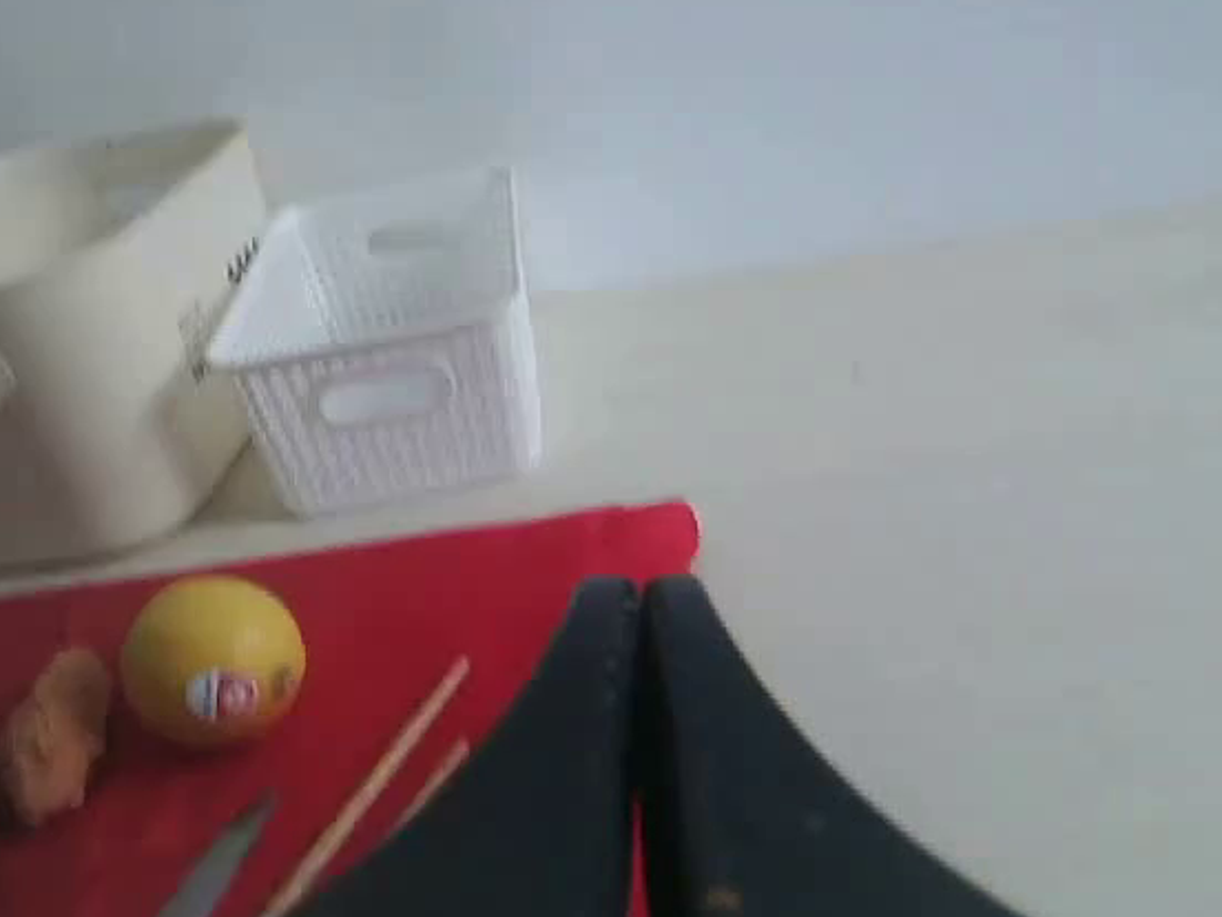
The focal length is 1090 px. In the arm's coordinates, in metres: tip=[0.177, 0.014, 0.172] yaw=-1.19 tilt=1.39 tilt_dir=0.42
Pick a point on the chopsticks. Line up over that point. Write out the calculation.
Chopsticks: pixel (375, 782)
Spot straight below the gripper: below the image
Offset right in the image ≈ -0.125 m
Offset up in the image ≈ 0.161 m
Image right, in the arm's axes = (cos(yaw), sin(yaw)) = (cos(-1.19), sin(-1.19)) = (0.372, -0.928)
Image up, in the arm's axes = (-sin(yaw), cos(yaw)) = (0.928, 0.372)
Move = offset right * image right + offset up * image up = -0.125 * (0.372, -0.928) + 0.161 * (0.928, 0.372) = (0.103, 0.176) m
New position = tip + move = (0.177, 0.014) + (0.103, 0.176) = (0.280, 0.190) m
Distance to move = sqrt(0.103^2 + 0.176^2) = 0.204 m
Lined up before the move (within 0.02 m)? 0.204 >= 0.02, so no
